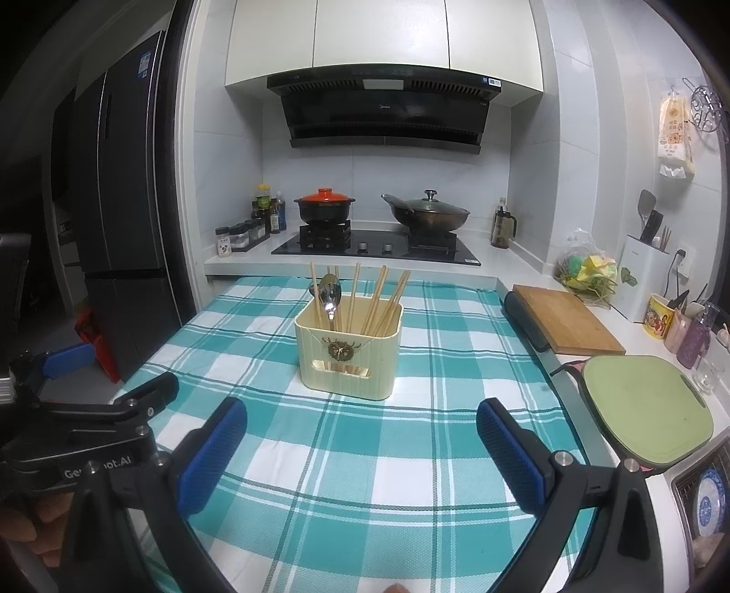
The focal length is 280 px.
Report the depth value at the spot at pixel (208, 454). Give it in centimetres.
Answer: 8.0
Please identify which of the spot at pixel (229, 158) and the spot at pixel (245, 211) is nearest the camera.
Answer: spot at pixel (229, 158)
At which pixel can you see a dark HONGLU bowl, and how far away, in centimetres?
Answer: no dark HONGLU bowl in this image
